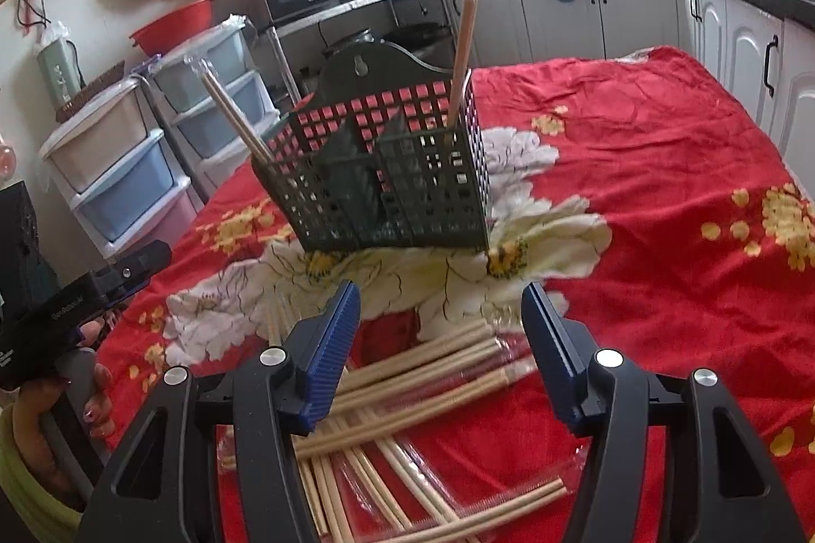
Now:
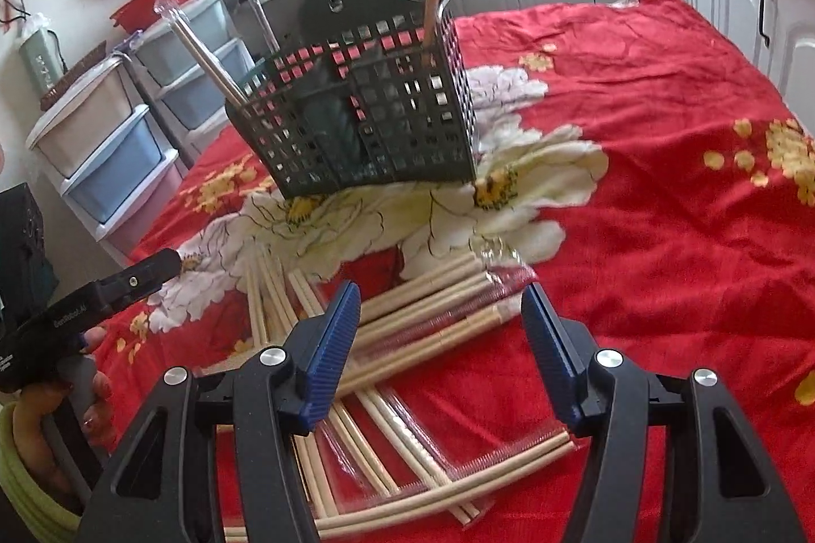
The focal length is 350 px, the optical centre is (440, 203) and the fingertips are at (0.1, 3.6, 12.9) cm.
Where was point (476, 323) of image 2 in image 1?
[485, 384]
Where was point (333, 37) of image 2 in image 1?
[356, 97]
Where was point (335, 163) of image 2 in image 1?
[355, 224]
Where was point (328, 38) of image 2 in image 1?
[351, 98]
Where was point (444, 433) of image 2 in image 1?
[454, 478]
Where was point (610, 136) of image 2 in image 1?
[615, 207]
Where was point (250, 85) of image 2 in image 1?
[275, 140]
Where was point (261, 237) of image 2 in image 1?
[281, 286]
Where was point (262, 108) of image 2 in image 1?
[288, 167]
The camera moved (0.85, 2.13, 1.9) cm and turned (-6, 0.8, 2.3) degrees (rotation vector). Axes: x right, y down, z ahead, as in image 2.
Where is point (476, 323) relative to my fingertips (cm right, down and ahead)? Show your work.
Same point in image 1: (485, 384)
Lens distortion: too large to triangulate
Depth ≈ 16.7 cm
Right of the camera ≈ 1.8 cm
Down from the camera ≈ 6.0 cm
Offset = (right, down, depth) − fingertips = (1.8, 6.0, 16.7) − (0.1, 3.6, 12.9) = (1.7, 2.4, 3.8) cm
Between the fingers? no
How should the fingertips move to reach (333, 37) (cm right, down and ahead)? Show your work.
Same point in image 1: (356, 97)
Lens distortion: too large to triangulate
Depth ≈ 25.1 cm
Right of the camera ≈ -8.7 cm
Down from the camera ≈ -13.5 cm
Offset = (right, down, depth) − fingertips = (-8.7, -13.5, 25.1) − (0.1, 3.6, 12.9) = (-8.8, -17.1, 12.2) cm
Between the fingers? no
